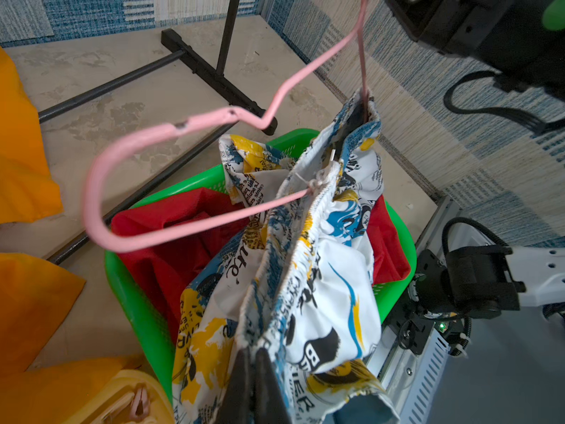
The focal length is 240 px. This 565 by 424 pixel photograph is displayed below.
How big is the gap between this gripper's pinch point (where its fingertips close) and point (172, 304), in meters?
0.144

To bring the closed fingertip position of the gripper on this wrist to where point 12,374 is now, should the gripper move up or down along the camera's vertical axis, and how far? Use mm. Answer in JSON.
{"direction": "down", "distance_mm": 89}

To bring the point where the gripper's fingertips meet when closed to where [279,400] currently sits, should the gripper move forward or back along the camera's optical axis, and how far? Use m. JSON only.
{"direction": "back", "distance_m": 0.030}

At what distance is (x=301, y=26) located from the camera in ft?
2.149

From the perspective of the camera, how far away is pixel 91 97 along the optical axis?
33.2 cm

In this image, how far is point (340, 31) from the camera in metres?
0.610

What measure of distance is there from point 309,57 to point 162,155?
50.9 centimetres

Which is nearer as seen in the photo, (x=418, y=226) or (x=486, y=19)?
(x=486, y=19)

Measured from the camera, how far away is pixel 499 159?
0.563m

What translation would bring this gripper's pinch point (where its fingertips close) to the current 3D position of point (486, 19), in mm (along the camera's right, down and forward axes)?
(120, -145, 43)

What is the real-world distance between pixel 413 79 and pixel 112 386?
2.383 feet

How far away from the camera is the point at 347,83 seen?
640 mm

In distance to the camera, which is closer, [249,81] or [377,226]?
[377,226]

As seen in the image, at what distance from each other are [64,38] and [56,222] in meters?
0.321

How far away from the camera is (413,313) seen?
16.66 inches

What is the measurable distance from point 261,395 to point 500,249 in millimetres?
407

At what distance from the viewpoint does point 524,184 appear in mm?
562

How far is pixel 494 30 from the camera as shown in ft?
0.486

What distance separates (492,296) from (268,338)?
37.2cm

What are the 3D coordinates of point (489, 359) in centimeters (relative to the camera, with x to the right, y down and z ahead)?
(35.7, 24.2, 46.8)

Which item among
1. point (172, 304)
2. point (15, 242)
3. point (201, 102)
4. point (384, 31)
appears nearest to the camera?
point (172, 304)

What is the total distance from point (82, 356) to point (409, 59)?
76.4 cm

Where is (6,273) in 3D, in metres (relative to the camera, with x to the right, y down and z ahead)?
(-0.270, 0.057, 0.202)

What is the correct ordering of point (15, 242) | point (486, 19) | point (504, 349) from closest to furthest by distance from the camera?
point (486, 19), point (15, 242), point (504, 349)

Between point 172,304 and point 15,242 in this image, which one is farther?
point 15,242

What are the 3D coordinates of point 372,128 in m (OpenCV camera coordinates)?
(0.063, -0.056, 0.177)

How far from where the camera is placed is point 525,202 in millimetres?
577
